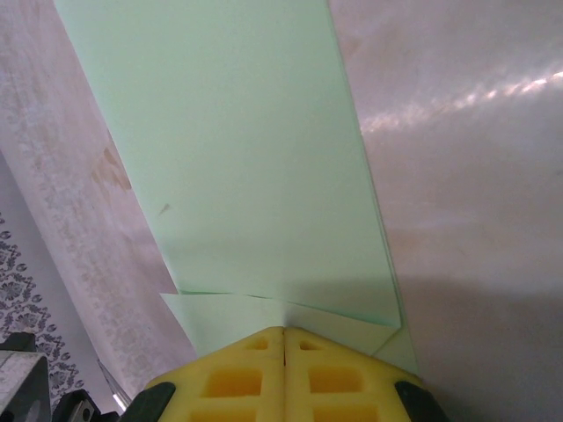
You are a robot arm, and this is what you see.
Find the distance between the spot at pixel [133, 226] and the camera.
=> 0.163m
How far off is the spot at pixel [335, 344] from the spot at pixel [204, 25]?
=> 0.075m
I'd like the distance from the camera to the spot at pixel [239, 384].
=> 0.072m
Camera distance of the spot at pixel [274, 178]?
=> 0.073m
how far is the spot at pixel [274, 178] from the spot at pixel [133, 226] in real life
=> 0.113m
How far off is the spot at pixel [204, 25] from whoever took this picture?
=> 0.072m
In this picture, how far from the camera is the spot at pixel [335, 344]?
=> 0.079m
